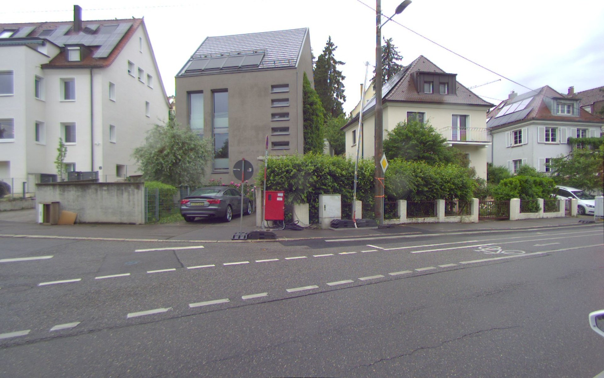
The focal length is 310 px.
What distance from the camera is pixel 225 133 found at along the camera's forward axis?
20.6 meters

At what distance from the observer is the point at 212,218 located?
12994mm

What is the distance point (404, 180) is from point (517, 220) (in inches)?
289

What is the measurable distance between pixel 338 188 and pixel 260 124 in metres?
8.55

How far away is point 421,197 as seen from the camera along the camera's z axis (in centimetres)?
1417

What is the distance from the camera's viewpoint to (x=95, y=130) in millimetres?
21855

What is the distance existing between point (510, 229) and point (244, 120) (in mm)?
14593

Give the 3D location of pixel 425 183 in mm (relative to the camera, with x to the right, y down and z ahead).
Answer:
(5580, -326, 14267)

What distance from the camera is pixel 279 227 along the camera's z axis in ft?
35.1

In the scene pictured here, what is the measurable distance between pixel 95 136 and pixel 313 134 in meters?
15.3

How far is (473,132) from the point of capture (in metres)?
25.1

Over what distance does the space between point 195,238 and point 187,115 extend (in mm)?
13526

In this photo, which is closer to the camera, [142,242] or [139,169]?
[142,242]

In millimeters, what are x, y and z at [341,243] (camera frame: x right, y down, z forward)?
(1005, 1377, 8446)

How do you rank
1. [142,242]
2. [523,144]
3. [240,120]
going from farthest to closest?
[523,144]
[240,120]
[142,242]

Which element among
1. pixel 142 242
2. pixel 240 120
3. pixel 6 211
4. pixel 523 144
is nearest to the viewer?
pixel 142 242

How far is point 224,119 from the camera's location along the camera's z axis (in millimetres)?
19393

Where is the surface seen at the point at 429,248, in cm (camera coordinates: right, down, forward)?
(323, 141, 799)

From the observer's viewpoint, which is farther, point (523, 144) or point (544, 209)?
point (523, 144)

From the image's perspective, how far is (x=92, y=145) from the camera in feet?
71.5

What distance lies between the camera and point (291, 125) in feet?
60.2

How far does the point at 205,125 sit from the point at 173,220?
27.7ft

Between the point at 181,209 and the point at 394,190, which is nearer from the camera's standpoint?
the point at 181,209
